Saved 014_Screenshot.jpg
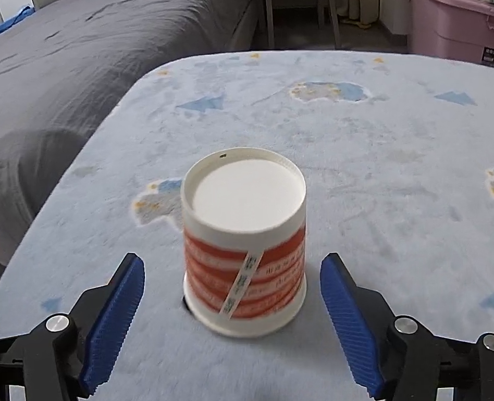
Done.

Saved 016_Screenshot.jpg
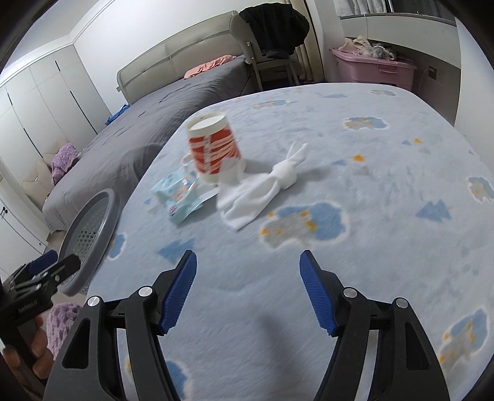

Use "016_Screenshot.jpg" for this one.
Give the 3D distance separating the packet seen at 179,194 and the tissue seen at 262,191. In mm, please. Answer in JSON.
{"value_mm": 110}
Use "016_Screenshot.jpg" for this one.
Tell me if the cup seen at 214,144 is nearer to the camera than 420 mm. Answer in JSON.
{"value": true}
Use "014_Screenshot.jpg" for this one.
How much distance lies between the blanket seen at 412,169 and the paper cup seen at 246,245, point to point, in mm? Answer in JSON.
{"value_mm": 189}
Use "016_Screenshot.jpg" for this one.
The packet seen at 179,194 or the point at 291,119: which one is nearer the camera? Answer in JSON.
{"value": "packet seen at 179,194"}
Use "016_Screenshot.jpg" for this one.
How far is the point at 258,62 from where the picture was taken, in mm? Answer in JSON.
{"value_mm": 1195}
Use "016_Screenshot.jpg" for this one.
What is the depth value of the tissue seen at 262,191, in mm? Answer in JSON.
{"value_mm": 202}
